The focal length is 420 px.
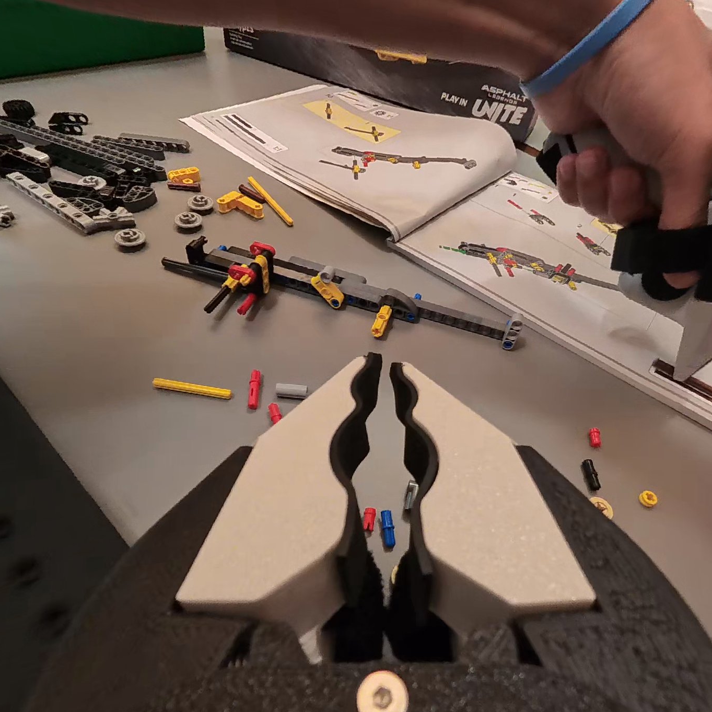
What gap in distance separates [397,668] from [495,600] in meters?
0.019

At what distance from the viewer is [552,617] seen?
5.6 cm

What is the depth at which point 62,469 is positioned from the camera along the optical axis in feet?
0.604

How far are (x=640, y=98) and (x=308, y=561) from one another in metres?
0.234

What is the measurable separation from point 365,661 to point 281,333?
0.587ft

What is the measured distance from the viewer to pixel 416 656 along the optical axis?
144 mm

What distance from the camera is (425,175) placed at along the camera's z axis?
381 millimetres

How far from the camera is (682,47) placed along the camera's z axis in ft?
0.612

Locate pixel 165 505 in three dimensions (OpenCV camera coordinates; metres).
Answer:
(-0.082, 0.067, 0.184)

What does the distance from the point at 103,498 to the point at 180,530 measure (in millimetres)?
138

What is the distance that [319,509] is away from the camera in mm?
77

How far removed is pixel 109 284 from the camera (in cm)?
27.9

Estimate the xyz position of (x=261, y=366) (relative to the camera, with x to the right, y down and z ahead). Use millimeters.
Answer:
(-52, 8, 243)

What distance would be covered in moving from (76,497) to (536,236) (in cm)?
35.4

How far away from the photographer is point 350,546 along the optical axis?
69mm

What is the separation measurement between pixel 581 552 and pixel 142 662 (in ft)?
0.224

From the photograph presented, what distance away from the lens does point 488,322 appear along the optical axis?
0.886 feet

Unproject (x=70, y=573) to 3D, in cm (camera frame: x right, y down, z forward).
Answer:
(-9.9, 7.7, 14.6)
